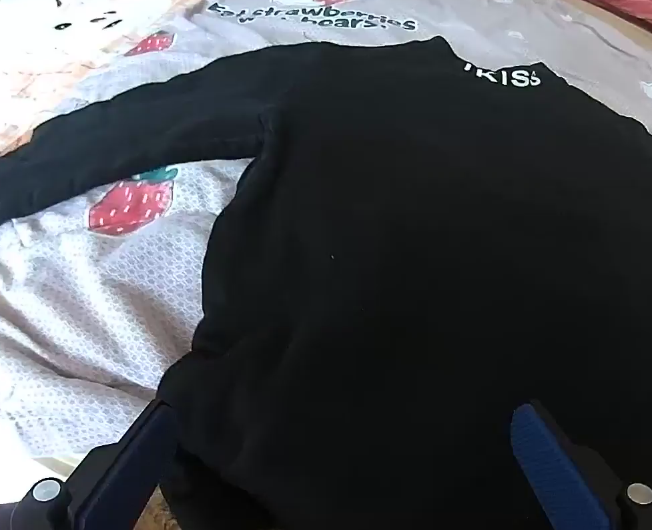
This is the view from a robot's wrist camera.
Which of these is closer to the viewer: pixel (231, 138) or pixel (586, 53)?
[A] pixel (231, 138) [B] pixel (586, 53)
[A]
Which object, pixel (229, 499) or pixel (548, 276), has more distance to the camera?
[A] pixel (229, 499) [B] pixel (548, 276)
[B]
Compute the depth of pixel (261, 96) in camera coordinates.
[A] 301 mm [B] 532 mm
[A]
Where along the depth axis is pixel (371, 65), counting from the camera?
[A] 35 mm [B] 74 mm [C] 339 mm [D] 159 mm
[C]
Estimate the real-world distance between pixel (371, 65) and pixel (586, 53).
[A] 867 mm [B] 197 mm [C] 414 mm [D] 94 mm
[C]
How far does pixel (496, 301) lie from the point of view of this shot?
[A] 199 mm [B] 104 mm
[A]
